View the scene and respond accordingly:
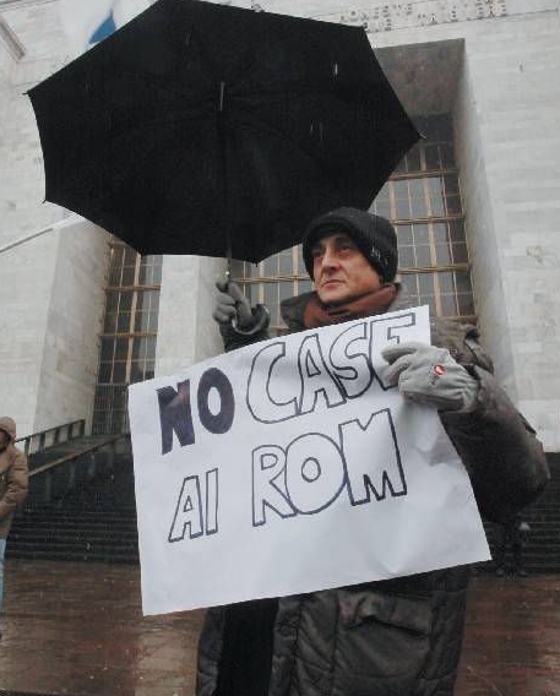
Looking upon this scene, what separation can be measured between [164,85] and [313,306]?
1.25 meters

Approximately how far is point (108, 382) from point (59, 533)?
1150cm

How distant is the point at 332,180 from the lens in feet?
8.57

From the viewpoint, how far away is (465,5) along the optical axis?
18.0 metres

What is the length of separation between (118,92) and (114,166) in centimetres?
32

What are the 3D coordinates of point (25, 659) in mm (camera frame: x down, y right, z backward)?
(2207, -1803, -3806)

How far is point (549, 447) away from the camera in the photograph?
13416 mm

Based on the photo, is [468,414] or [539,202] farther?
[539,202]

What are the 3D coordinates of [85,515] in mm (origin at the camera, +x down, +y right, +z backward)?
(3278, -3816, -10551)

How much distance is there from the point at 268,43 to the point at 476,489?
6.03ft

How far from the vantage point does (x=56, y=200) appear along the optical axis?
2536 millimetres

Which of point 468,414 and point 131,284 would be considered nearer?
point 468,414

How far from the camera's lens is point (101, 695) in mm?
3140

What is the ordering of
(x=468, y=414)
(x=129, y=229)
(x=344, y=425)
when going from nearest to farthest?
(x=468, y=414)
(x=344, y=425)
(x=129, y=229)

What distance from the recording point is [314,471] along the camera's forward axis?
4.94 ft

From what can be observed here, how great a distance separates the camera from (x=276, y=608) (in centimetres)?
153

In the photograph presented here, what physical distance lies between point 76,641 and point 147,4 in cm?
445

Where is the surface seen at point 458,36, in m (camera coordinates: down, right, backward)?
(-10.26, 5.89, -17.71)

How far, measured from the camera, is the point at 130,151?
8.12ft

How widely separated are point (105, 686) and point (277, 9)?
21241 mm

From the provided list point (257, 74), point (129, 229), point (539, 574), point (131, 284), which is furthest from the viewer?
point (131, 284)

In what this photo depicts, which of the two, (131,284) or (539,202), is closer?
(539,202)

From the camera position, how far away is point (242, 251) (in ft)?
8.73
